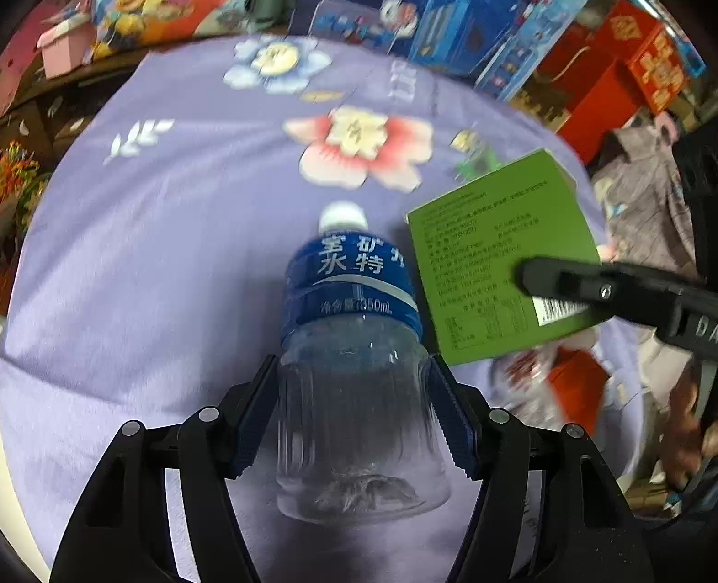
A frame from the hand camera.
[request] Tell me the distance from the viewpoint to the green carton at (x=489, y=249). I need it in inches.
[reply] 5.2in
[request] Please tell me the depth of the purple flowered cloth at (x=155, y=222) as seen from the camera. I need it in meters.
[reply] 0.151m
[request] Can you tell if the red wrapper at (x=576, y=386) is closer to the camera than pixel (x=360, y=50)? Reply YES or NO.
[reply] YES
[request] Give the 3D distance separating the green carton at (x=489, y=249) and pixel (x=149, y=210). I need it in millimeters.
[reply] 218mm
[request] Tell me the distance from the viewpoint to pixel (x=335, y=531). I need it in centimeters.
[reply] 11.4cm
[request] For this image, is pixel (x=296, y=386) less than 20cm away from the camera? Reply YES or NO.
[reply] YES
